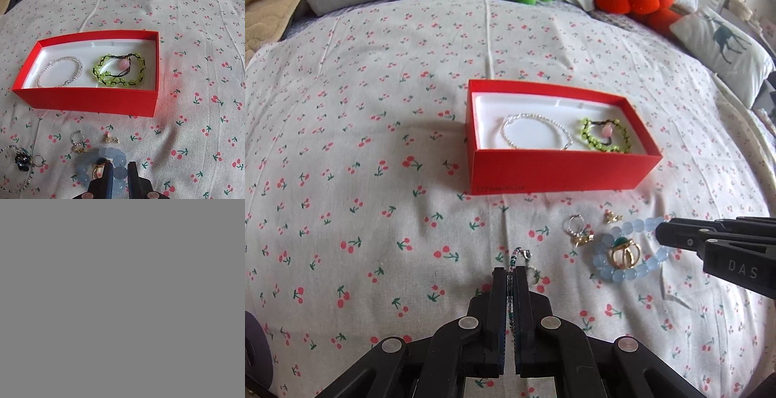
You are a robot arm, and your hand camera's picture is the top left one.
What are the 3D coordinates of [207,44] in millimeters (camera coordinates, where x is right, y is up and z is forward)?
(144, 102, 220)

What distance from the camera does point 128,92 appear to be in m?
0.14

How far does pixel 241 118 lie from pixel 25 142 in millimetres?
304

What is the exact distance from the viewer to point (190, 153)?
0.15 metres

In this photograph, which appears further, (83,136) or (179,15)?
(179,15)

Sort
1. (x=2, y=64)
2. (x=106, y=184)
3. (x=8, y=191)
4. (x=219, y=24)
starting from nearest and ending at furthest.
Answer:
(x=106, y=184), (x=8, y=191), (x=219, y=24), (x=2, y=64)

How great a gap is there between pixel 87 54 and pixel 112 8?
190mm

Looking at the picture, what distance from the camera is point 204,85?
189 mm

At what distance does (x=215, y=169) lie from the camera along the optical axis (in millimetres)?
133

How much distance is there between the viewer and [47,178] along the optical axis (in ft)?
0.51

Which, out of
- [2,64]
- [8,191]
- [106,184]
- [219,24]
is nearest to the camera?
[106,184]

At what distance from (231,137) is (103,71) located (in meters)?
0.18

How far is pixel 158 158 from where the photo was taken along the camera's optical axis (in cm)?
15.3

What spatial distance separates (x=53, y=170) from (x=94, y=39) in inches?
7.14

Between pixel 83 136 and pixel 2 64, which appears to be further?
pixel 2 64

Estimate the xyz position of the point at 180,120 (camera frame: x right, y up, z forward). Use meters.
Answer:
(0.067, -0.022, 0.168)

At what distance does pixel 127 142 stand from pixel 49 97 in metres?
0.11

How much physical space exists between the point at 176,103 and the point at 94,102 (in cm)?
9.9

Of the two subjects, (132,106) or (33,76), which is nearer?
(132,106)

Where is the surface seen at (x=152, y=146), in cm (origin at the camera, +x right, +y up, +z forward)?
(3.3, -5.2, 16.1)

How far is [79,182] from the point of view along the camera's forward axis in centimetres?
15.0

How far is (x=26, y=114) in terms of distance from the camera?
205mm

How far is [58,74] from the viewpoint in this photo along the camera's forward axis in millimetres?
189
